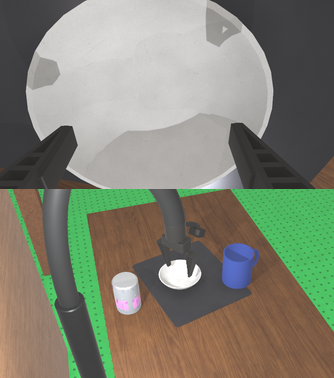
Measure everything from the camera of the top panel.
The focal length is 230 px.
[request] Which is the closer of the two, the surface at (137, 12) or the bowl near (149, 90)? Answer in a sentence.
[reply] From the camera's viewpoint, the closer of the surface at (137, 12) and the bowl near (149, 90) is the surface at (137, 12).
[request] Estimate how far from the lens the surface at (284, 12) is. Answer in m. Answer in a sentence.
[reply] Relative to the camera, the surface at (284, 12) sits at a depth of 0.13 m.
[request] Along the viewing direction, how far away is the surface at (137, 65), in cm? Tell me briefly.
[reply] The depth of the surface at (137, 65) is 14 cm.
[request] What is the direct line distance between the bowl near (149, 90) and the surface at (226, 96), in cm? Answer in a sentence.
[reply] A straight line from the bowl near (149, 90) to the surface at (226, 96) would be 5 cm long.
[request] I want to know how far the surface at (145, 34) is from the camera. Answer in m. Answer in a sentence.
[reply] Along the camera's viewing axis, the surface at (145, 34) is 0.13 m out.
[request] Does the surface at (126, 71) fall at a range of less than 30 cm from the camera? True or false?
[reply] True.
